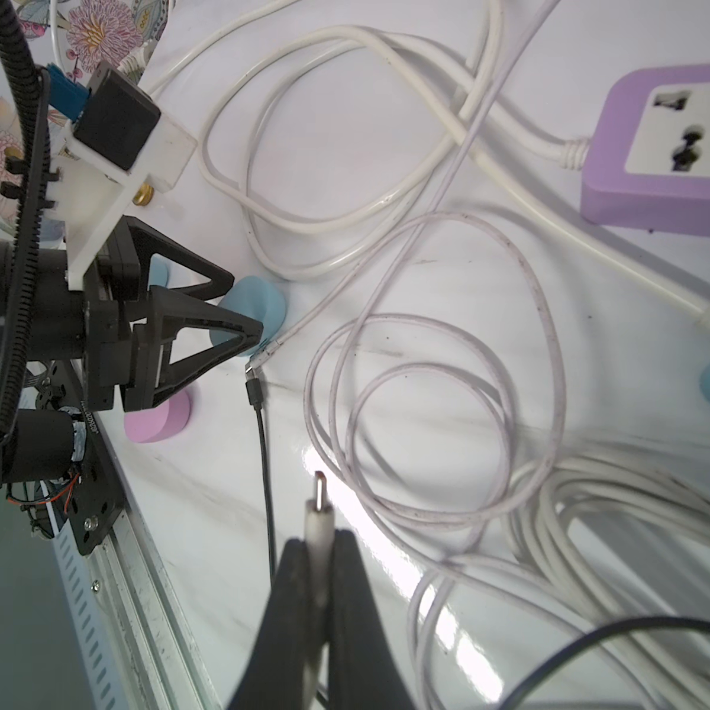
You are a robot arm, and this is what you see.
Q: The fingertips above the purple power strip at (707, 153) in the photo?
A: No.
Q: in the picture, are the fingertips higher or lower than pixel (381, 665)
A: In the picture, the fingertips appear higher than pixel (381, 665).
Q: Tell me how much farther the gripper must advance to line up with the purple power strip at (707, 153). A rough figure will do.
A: 92 mm forward.
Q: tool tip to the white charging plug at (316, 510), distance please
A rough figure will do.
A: The white charging plug at (316, 510) is 18 mm away.
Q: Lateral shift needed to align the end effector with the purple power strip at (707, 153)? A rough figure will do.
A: 143 mm right, roughly.
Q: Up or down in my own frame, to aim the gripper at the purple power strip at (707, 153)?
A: In gripper coordinates, pointing straight at the purple power strip at (707, 153) requires the gripper to move up.
